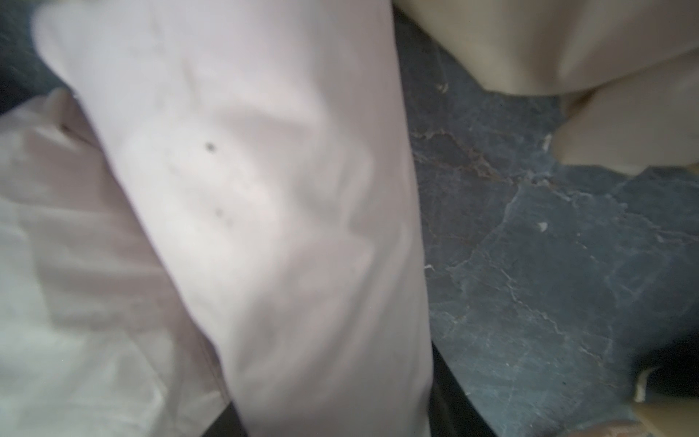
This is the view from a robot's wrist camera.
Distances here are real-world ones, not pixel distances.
Q1. Length of the straight line joining the spot at (56, 254) and the spot at (482, 148)?
A1. I'd say 12.6 centimetres.

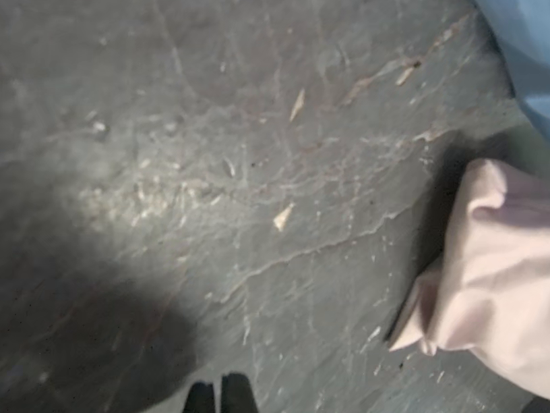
Q2. Length of the straight line joining the spot at (138, 185) and the spot at (373, 65)?
A2. I'd say 5.6 centimetres.

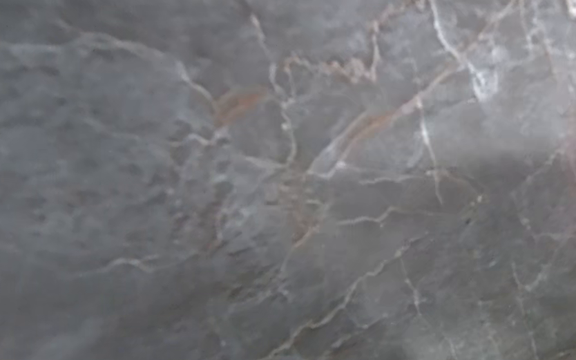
Q3. Length of the straight line joining the spot at (1, 342) and the spot at (561, 47)?
A3. I'd say 10.7 centimetres.

